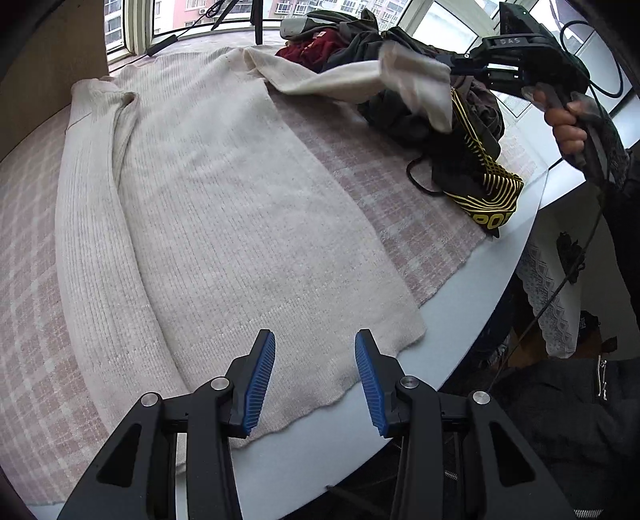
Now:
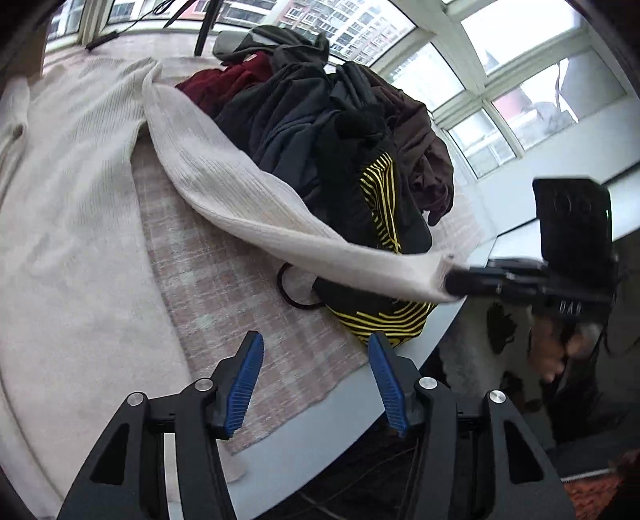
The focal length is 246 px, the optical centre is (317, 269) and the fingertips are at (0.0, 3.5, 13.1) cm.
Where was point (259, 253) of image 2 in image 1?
[389, 157]
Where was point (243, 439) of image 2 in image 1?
[419, 295]
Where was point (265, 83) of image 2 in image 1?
[348, 47]
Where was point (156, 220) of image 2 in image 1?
[305, 138]
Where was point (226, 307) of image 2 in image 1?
[380, 190]
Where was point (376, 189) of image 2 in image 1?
[454, 105]
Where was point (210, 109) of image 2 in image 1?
[311, 69]
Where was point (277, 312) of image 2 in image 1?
[416, 195]
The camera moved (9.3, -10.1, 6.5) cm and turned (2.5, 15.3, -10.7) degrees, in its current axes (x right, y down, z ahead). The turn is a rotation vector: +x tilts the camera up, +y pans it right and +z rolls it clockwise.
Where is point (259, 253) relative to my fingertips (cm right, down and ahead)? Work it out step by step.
In image 1: (389, 157)
Lens distortion: too large to triangulate
Depth by eye ≈ 23.8 cm
Right of the camera = (x − centre x) × depth / focal length = (259 − 317) × 23.8 / 246 = -5.6 cm
Down from the camera = (y − centre y) × depth / focal length = (253 − 269) × 23.8 / 246 = -1.5 cm
From the fingertips = (right, down, depth) − fingertips = (-5.6, -1.5, 23.8) − (0.0, 3.5, 13.1) = (-5.6, -5.0, 10.7) cm
Between the fingers? no
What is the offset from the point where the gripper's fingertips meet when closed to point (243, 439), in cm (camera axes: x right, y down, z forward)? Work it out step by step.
In image 1: (419, 295)
Lens distortion: too large to triangulate
Depth by eye ≈ 17.1 cm
Right of the camera ≈ -6.5 cm
Down from the camera ≈ 14.9 cm
From the fingertips = (right, down, depth) − fingertips = (-6.5, 14.9, 17.1) − (0.0, 3.5, 13.1) = (-6.5, 11.4, 4.0) cm
Between the fingers? no
